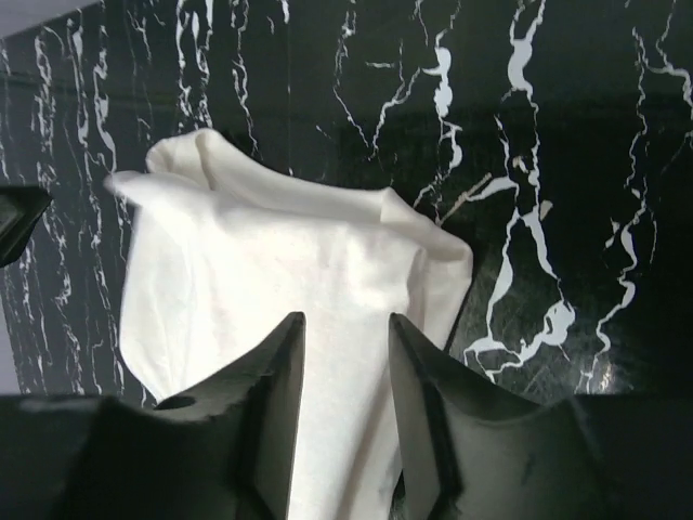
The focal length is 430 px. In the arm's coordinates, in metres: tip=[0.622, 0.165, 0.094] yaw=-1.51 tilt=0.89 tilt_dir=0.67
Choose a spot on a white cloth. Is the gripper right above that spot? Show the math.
White cloth: at (242, 244)
Spot straight below the gripper: (405, 293)
Error right in the picture ≈ -0.093 m
Error up in the picture ≈ 0.017 m
Picture right, in the arm's axes = (cos(yaw), sin(yaw)) = (cos(-1.51), sin(-1.51)) = (0.061, -0.998)
Picture up, in the arm's axes = (-sin(yaw), cos(yaw)) = (0.998, 0.061)
Move = error right · picture right + error up · picture up = -0.093 · (0.061, -0.998) + 0.017 · (0.998, 0.061) = (0.011, 0.094) m
Target = tip + move = (0.622, 0.165) + (0.011, 0.094) = (0.633, 0.259) m
Length of the move = √(0.011² + 0.094²) = 0.095 m
Lined up (within 0.02 m)? 0.095 ≥ 0.02, so no
